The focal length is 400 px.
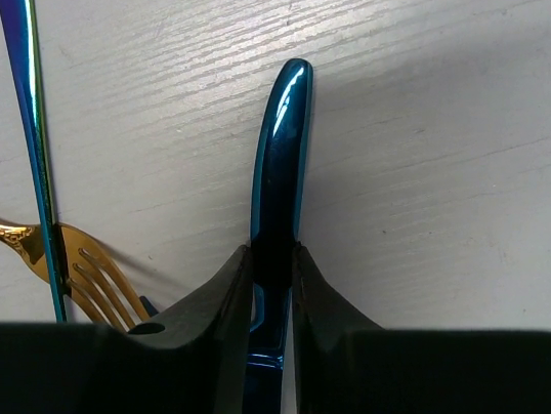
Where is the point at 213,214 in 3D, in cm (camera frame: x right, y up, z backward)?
(-2.2, -0.3, -14.8)

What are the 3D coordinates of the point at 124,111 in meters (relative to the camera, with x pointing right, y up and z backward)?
(-0.052, 0.033, -0.140)

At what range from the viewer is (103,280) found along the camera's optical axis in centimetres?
15.7

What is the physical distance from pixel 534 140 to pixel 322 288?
92 mm

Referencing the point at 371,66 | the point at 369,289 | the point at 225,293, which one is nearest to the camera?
the point at 225,293

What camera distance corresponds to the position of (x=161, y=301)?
6.27 inches

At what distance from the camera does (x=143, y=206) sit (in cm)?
14.9

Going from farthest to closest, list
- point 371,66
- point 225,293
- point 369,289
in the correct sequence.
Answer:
point 369,289 → point 371,66 → point 225,293

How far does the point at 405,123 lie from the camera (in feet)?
0.437

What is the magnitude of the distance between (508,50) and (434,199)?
53 mm

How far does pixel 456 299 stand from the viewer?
14.9cm

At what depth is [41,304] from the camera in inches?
6.48

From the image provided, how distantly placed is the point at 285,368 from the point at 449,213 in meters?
0.092

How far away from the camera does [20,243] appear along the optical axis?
15.6cm

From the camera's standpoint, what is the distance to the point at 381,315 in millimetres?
153

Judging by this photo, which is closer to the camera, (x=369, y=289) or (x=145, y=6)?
(x=145, y=6)

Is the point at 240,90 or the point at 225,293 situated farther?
the point at 240,90

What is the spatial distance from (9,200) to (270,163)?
100 mm

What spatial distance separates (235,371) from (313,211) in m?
0.069

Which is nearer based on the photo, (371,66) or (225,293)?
(225,293)

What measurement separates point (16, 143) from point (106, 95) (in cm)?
3.9

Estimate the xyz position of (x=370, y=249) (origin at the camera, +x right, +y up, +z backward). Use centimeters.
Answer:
(3.5, -1.6, -14.6)

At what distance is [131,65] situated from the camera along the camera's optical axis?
0.445ft
